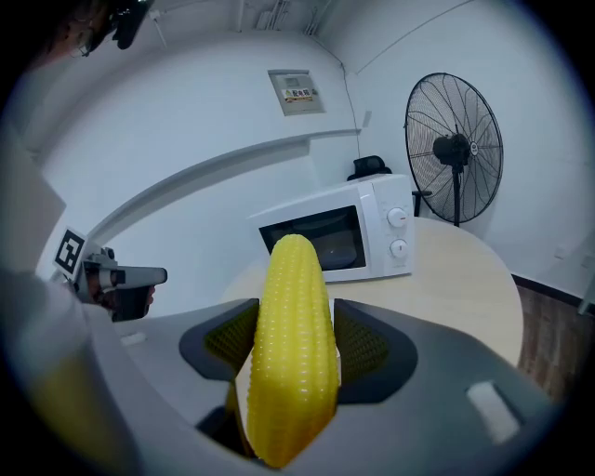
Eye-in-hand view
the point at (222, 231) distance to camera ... 45.0 inches
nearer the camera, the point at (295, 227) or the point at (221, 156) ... The point at (295, 227)
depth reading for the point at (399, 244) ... 10.9 inches
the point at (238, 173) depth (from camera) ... 43.4 inches
